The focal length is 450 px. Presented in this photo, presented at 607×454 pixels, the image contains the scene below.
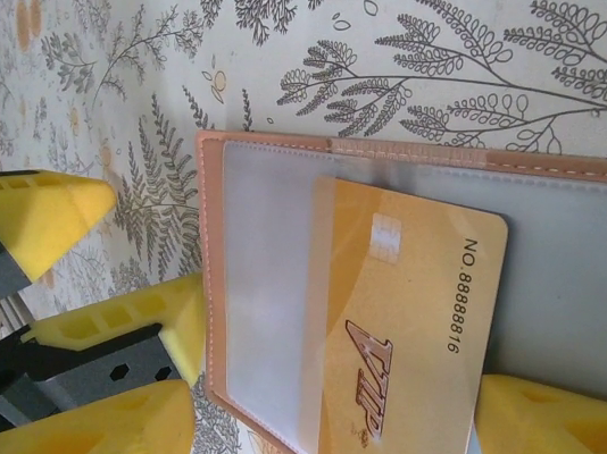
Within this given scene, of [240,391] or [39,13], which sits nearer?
[240,391]

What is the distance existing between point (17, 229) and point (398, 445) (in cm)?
20.6

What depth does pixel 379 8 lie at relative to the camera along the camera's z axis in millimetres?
110

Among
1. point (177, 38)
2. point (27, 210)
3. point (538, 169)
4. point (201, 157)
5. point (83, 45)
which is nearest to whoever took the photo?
point (538, 169)

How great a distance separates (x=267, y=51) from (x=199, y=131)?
4.1 cm

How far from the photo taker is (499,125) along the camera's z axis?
0.09 meters

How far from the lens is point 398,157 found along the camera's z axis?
108mm

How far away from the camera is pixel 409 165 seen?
0.10 metres

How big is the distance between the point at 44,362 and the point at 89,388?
1.5 centimetres

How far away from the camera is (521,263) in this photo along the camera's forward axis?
8.7 cm

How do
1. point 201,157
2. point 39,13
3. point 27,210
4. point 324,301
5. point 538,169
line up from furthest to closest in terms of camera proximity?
1. point 39,13
2. point 27,210
3. point 201,157
4. point 324,301
5. point 538,169

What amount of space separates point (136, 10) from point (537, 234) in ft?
0.67

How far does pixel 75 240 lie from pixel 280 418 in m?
0.16

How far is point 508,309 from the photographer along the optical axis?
0.09 metres

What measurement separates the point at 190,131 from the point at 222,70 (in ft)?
0.11

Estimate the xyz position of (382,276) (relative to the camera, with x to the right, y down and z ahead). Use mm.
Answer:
(20, 12, 108)

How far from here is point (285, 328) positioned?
5.46 inches

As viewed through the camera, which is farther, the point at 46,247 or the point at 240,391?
the point at 46,247

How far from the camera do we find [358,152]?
11.7 cm

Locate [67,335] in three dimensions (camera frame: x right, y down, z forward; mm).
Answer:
(-73, 34, 140)

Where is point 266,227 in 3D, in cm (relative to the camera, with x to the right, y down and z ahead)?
(-1.1, 0.0, 14.2)

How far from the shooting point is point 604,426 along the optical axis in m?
0.07

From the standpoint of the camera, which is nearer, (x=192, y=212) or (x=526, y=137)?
(x=526, y=137)
